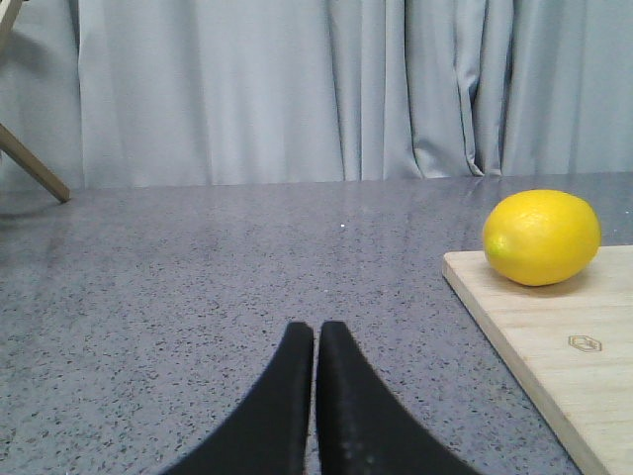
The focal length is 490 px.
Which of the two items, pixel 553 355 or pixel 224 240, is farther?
pixel 224 240

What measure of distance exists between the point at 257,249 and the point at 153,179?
0.31 m

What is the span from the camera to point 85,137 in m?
0.68

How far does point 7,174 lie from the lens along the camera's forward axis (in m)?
0.70

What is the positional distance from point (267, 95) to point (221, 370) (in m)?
0.48

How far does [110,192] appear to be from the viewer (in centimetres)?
68.7

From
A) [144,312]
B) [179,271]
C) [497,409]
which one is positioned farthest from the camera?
[179,271]

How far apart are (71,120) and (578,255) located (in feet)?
2.11

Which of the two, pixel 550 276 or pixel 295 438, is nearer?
pixel 295 438

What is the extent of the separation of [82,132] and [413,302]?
0.54 m

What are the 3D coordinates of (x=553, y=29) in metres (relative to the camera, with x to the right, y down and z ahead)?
(0.321, -0.255, 0.669)

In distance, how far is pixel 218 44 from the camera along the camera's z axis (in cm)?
66.6

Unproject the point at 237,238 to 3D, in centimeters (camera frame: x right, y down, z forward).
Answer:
(-8.0, 2.2, 49.4)

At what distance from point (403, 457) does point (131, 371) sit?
0.26m

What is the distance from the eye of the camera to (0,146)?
52.2 cm

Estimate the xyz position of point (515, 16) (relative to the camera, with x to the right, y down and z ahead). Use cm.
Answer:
(26.4, -26.7, 65.5)

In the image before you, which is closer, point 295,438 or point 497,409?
point 295,438

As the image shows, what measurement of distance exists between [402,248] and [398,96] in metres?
0.29

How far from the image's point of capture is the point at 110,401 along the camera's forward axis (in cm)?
26.3

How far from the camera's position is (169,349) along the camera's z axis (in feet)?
1.01

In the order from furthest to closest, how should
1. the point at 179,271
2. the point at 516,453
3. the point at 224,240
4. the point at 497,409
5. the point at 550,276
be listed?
the point at 224,240 > the point at 179,271 > the point at 550,276 > the point at 497,409 > the point at 516,453

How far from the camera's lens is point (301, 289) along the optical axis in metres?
0.38

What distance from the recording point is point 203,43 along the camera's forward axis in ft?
2.19
